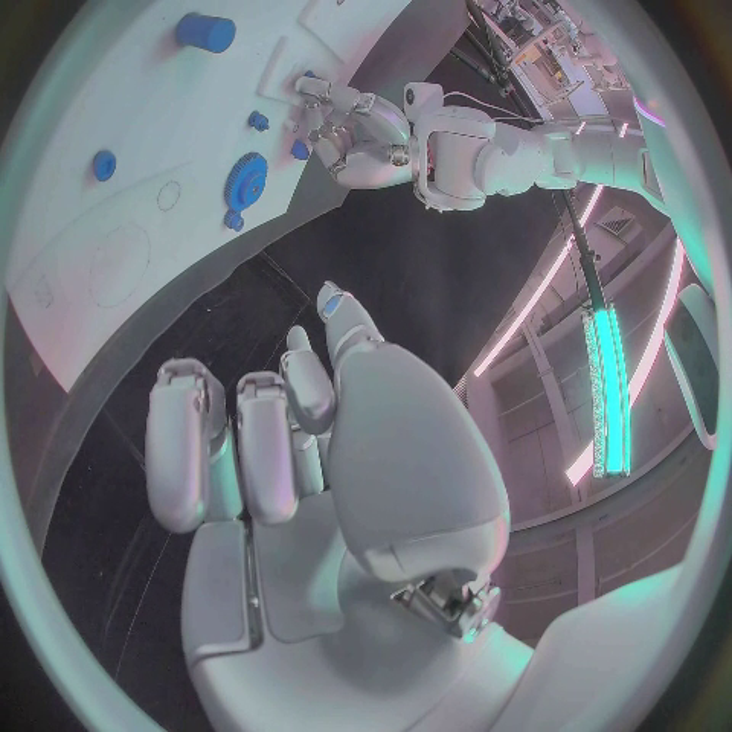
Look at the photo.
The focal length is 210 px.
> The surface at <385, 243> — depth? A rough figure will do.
Maybe 93 cm.
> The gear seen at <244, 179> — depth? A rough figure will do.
Maybe 17 cm.
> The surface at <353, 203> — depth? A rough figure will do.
Maybe 83 cm.
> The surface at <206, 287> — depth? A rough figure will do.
Maybe 25 cm.
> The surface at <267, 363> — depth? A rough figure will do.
Maybe 77 cm.
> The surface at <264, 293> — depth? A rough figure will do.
Maybe 82 cm.
